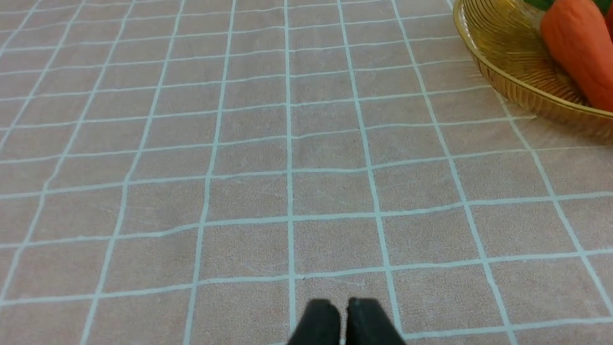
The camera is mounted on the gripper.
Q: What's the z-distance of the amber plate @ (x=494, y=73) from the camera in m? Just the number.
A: 0.371
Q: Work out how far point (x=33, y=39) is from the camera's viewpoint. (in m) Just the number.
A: 0.518
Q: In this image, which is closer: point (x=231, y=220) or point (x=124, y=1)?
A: point (x=231, y=220)
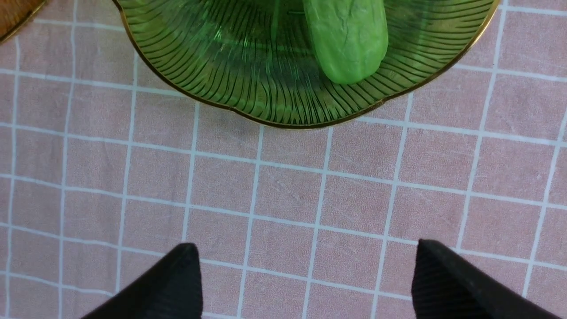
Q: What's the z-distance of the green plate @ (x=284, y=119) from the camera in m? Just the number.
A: 0.248
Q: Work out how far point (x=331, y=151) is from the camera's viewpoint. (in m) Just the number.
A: 0.276
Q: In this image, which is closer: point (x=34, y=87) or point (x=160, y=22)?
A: point (x=160, y=22)
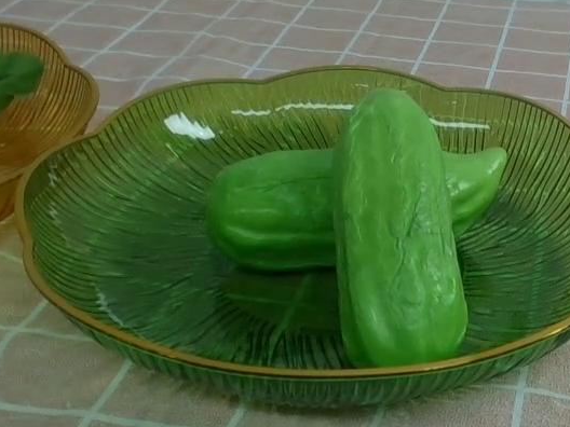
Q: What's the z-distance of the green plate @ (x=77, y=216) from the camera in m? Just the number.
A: 0.429
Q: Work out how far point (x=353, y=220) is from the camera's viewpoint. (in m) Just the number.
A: 0.343
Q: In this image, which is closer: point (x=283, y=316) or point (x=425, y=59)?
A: point (x=283, y=316)
